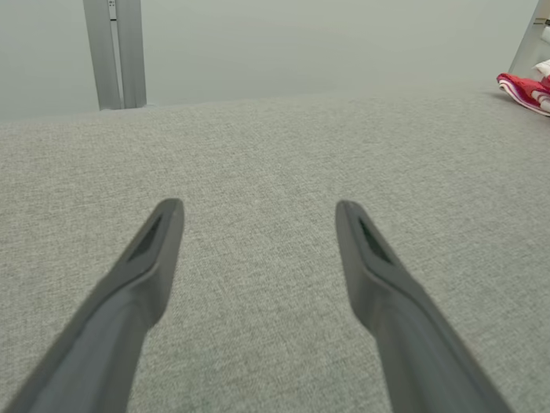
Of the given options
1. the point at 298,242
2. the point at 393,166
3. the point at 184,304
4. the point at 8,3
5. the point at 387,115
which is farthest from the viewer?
the point at 8,3

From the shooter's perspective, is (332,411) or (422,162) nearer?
(332,411)

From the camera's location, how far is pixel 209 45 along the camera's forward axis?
24.63 inches

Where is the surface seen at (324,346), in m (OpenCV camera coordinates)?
(0.019, 0.054, 0.152)

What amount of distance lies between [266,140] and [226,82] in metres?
0.440

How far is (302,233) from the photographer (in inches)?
7.91

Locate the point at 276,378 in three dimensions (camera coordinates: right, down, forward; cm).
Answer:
(0.0, 6.1, 13.9)

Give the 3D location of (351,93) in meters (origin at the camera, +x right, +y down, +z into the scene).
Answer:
(0.084, -0.124, 0.421)

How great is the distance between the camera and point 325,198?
0.748 ft

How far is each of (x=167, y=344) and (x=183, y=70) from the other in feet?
1.888

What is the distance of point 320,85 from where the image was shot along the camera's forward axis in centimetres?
77.7

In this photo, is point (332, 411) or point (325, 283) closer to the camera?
point (332, 411)

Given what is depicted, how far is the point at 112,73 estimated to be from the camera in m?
0.579

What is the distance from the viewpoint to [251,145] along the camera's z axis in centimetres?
27.5

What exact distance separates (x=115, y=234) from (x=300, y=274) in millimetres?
91

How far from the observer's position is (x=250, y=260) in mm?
180

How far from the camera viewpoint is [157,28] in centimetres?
57.2

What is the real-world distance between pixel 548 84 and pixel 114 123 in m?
0.434

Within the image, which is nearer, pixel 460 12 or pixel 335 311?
pixel 335 311

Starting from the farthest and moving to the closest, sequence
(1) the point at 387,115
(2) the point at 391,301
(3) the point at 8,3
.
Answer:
(3) the point at 8,3 → (1) the point at 387,115 → (2) the point at 391,301

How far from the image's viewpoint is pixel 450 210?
0.776 ft

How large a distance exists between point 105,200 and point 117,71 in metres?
0.462

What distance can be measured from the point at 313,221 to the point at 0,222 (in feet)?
0.524
